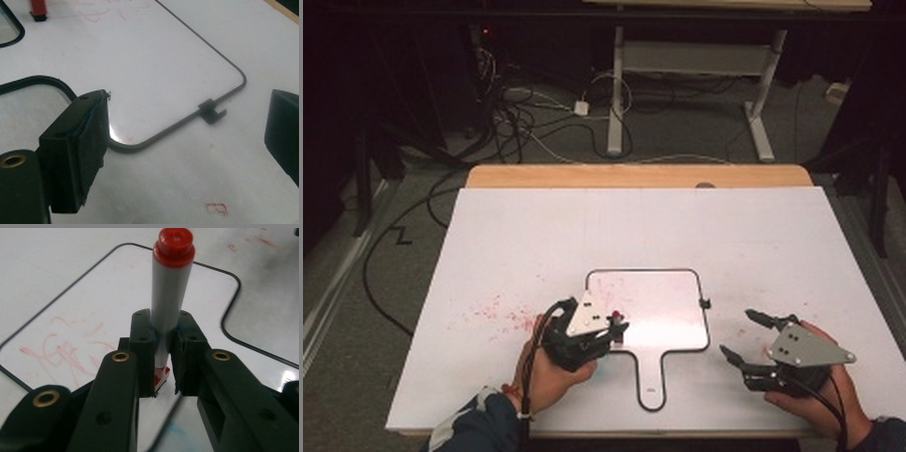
Query: Tell me which of the whiteboard at <94, 47> and point <32, 126> is more distant from the lens.
Result: the whiteboard at <94, 47>
Query: distance point <195, 117> and the whiteboard at <94, 47>
Result: 102 mm
Query: Distance from point <218, 123> to point <69, 125>?
Result: 148 mm
Query: point <239, 126> vs point <195, 197>, which is further away
Result: point <239, 126>
Query: Which of point <195, 117> and point <69, 125> is at the greater distance from the camera?
Result: point <195, 117>
Query: Say the depth of point <257, 118>.
Result: 219 mm
